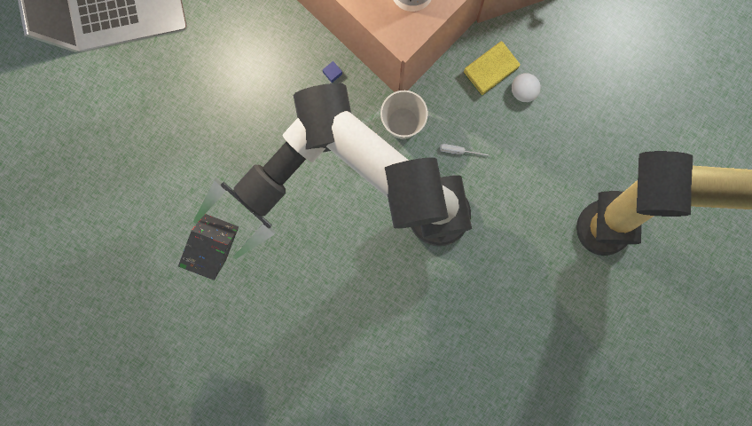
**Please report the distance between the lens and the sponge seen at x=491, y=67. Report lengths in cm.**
288

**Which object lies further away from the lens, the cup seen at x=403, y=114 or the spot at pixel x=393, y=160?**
cup seen at x=403, y=114

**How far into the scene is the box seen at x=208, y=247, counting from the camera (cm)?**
249

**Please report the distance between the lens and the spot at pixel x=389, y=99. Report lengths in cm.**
282

